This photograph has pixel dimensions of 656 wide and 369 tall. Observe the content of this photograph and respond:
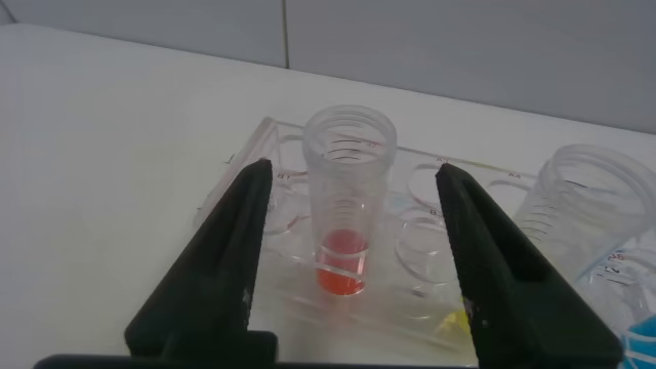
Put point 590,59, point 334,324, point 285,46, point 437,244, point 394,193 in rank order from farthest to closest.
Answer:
point 285,46, point 590,59, point 394,193, point 437,244, point 334,324

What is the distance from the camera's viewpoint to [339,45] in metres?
0.342

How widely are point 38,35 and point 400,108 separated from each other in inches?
18.97

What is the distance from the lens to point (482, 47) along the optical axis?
0.302 meters

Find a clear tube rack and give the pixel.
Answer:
(256,154)

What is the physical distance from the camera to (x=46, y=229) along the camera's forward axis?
0.753 feet

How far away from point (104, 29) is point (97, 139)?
206 millimetres

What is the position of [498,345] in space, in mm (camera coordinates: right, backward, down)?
(41, -78, 37)

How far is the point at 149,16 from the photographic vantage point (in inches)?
15.06

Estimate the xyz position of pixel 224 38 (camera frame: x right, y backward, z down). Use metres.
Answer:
(-0.115, -0.377, -0.170)

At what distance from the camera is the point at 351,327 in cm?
18.5

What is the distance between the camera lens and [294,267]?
208 millimetres

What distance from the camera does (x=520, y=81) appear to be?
1.024ft

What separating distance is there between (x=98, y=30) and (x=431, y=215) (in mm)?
456

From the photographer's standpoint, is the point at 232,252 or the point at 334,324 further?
the point at 334,324

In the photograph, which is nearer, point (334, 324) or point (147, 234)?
point (334, 324)

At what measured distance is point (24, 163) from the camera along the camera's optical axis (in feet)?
0.898

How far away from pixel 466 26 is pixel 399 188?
16.3 cm
